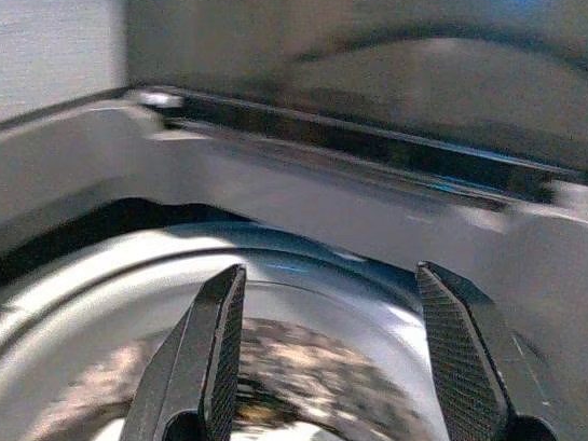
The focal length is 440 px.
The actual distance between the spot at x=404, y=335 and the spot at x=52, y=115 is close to 35 centimetres.
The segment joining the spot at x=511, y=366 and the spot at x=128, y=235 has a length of 41 centimetres.
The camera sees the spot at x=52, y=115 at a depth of 37 centimetres.
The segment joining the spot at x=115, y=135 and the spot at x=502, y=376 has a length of 38 centimetres.
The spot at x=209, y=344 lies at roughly 8 centimetres from the camera.
